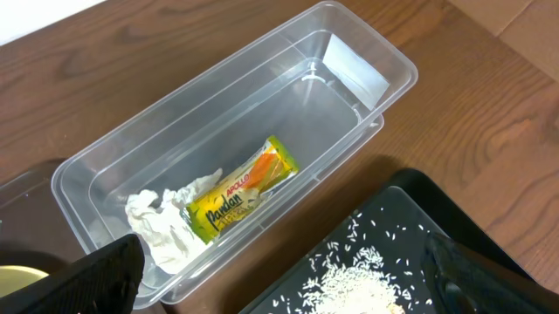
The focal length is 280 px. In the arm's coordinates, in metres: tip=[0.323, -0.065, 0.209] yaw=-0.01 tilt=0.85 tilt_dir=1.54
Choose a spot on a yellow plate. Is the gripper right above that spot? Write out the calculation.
Yellow plate: pixel (18, 276)
Going straight down, the gripper lands at: (271, 276)
Offset right in the image: about -0.236 m
Offset up in the image: about -0.004 m
Image right, in the arm's axes = (cos(yaw), sin(yaw)) = (cos(-0.01), sin(-0.01)) = (1.000, -0.010)
Image up, in the arm's axes = (-sin(yaw), cos(yaw)) = (0.010, 1.000)
Move = offset right * image right + offset up * image up = -0.236 * (1.000, -0.010) + (-0.004) * (0.010, 1.000) = (-0.236, -0.002) m
New position = tip + move = (0.323, -0.065) + (-0.236, -0.002) = (0.087, -0.067) m
Length of the move = sqrt((-0.236)^2 + (-0.002)^2) = 0.236 m
Lined up (within 0.02 m)? 0.236 >= 0.02, so no
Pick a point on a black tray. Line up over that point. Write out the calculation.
Black tray: pixel (410, 209)
Going straight down, the gripper lands at: (271, 276)
Offset right in the image: about 0.156 m
Offset up in the image: about 0.070 m
Image right, in the arm's axes = (cos(yaw), sin(yaw)) = (cos(-0.01), sin(-0.01)) = (1.000, -0.010)
Image up, in the arm's axes = (-sin(yaw), cos(yaw)) = (0.010, 1.000)
Move = offset right * image right + offset up * image up = 0.156 * (1.000, -0.010) + 0.070 * (0.010, 1.000) = (0.157, 0.068) m
New position = tip + move = (0.323, -0.065) + (0.157, 0.068) = (0.480, 0.003) m
Length of the move = sqrt(0.157^2 + 0.068^2) = 0.171 m
Lined up already (within 0.02 m)? 0.171 >= 0.02, so no
